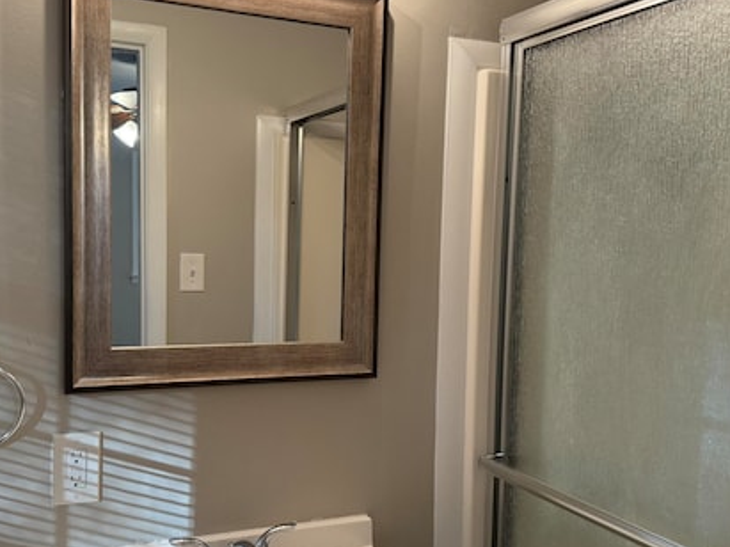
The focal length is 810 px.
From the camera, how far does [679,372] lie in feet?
4.47

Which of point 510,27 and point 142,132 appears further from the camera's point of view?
point 510,27

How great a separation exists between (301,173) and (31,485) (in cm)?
75

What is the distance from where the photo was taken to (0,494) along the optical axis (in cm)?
135

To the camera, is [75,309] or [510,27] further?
[510,27]

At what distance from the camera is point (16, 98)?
1.34 m

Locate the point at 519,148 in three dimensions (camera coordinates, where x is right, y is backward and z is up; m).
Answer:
(0.32, -1.73, 0.26)

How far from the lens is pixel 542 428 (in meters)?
1.67

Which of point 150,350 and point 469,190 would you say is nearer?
point 150,350

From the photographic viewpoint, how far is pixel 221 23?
4.85 ft

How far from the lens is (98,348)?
1391mm

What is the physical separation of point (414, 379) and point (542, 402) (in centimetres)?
26

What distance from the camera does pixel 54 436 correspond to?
139 cm

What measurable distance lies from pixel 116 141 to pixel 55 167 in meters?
0.11

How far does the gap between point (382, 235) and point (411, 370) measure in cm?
29

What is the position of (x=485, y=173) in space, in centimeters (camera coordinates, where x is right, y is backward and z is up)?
(25, -174, 21)

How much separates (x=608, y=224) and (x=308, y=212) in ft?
1.84

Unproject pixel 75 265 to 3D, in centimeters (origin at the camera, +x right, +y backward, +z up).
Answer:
(-50, -137, 1)

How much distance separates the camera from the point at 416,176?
1.68 metres

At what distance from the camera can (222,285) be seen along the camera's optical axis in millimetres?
1499

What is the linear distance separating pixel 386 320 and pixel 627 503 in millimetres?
569
